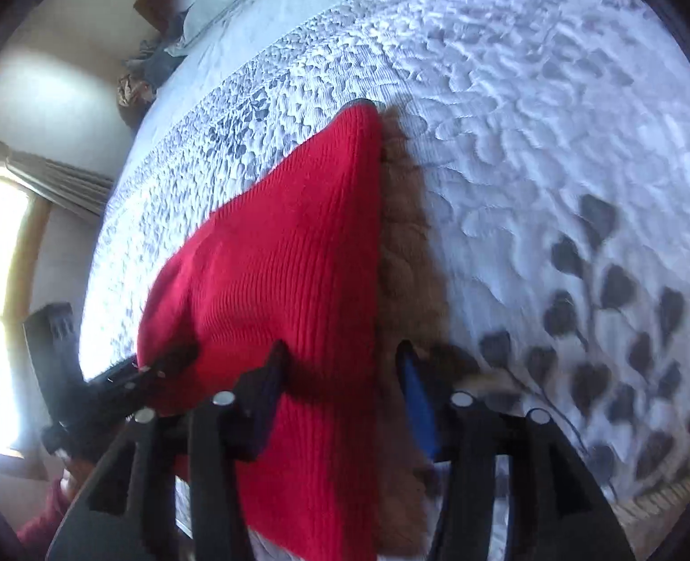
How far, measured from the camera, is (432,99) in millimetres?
134

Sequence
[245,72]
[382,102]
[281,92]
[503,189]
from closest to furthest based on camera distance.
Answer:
[503,189] → [382,102] → [281,92] → [245,72]

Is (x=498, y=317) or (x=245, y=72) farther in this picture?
(x=245, y=72)

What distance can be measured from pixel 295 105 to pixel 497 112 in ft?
0.610

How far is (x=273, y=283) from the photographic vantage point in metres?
0.125

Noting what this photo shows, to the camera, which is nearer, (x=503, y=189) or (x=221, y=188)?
(x=503, y=189)

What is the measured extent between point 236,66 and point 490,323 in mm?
612

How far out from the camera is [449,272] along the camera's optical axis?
0.110 m

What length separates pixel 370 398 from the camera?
11.1 centimetres

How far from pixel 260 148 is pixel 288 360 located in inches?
8.44

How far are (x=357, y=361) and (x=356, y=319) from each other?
0.018 meters

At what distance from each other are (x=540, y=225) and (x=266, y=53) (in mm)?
492

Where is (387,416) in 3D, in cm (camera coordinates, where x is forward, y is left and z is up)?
(11.1, -1.9, -6.0)

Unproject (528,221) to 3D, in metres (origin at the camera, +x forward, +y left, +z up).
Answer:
(0.095, -0.077, 0.025)

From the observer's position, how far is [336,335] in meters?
0.108

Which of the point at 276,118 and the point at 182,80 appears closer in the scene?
the point at 276,118

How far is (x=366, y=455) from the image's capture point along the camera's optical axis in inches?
4.16

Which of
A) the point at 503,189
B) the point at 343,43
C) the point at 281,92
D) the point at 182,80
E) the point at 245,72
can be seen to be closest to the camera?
the point at 503,189

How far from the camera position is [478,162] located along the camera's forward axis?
0.112 m

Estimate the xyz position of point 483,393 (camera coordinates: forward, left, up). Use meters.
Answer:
(0.092, -0.054, -0.044)

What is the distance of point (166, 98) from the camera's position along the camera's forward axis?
2.319 feet

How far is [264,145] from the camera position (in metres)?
0.235
